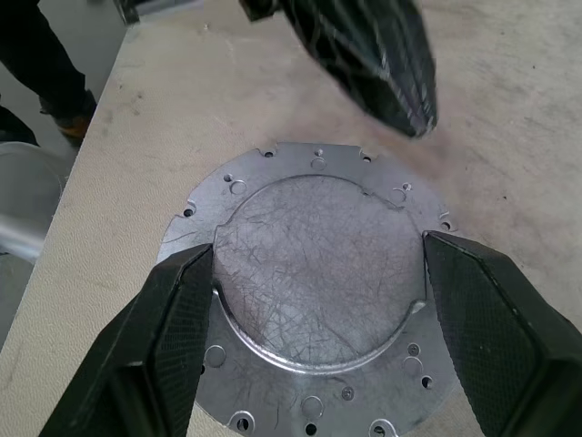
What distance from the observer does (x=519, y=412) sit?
0.060 meters

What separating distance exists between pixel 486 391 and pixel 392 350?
2.8cm

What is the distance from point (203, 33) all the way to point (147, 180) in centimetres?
10.7

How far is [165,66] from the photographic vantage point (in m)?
0.210

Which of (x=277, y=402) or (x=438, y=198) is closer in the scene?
(x=277, y=402)

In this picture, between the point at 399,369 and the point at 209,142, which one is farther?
the point at 209,142

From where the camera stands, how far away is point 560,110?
197mm

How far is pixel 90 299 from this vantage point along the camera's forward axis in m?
0.151

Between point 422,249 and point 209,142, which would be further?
point 209,142

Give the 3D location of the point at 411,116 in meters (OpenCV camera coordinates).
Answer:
(0.034, -0.027, 0.095)

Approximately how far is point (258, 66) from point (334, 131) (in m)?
0.063

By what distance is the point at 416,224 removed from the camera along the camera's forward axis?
0.358 ft

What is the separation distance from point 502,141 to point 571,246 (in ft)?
0.202

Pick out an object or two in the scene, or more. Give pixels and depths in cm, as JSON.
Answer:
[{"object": "holed flange", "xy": [274, 372], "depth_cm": 9.1}]

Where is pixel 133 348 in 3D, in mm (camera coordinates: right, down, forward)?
(-26, 22, 61)

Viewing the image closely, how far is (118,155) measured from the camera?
0.184m

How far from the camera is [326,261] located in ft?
0.340

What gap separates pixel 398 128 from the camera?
0.332 feet
